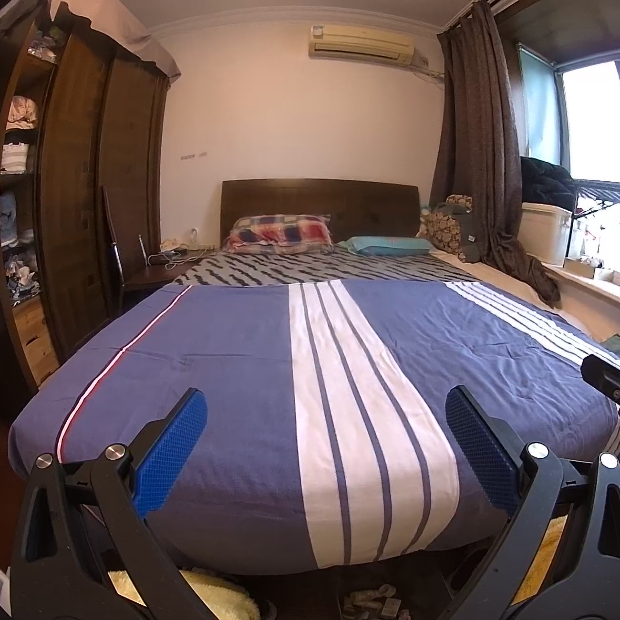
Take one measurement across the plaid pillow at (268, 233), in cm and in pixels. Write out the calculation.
Actual span ≈ 61.4 cm
Endpoints: (229, 233), (330, 233)
Span in the image = 330 − 229 = 101 px
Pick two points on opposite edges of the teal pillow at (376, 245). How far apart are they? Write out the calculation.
Actual span ≈ 60.5 cm
Endpoints: (341, 245), (433, 247)
Span in the image = √((433 − 341)² + (247 − 245)²) = 92 px
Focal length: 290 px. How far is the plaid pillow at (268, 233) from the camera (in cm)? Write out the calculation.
Depth = focal length × actual span ÷ span in the image = 290 × 61.4 ÷ 101 = 176.3 cm
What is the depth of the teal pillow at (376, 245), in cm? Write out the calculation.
Depth = focal length × actual span ÷ span in the image = 290 × 60.5 ÷ 92 = 190.7 cm
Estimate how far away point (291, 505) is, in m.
0.286
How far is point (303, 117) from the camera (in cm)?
184.7
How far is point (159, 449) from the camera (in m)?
0.072
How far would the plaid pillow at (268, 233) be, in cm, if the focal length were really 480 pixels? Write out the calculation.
Depth = focal length × actual span ÷ span in the image = 480 × 61.4 ÷ 101 = 291.8 cm
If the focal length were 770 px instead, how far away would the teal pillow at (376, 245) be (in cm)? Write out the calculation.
Depth = focal length × actual span ÷ span in the image = 770 × 60.5 ÷ 92 = 506.4 cm
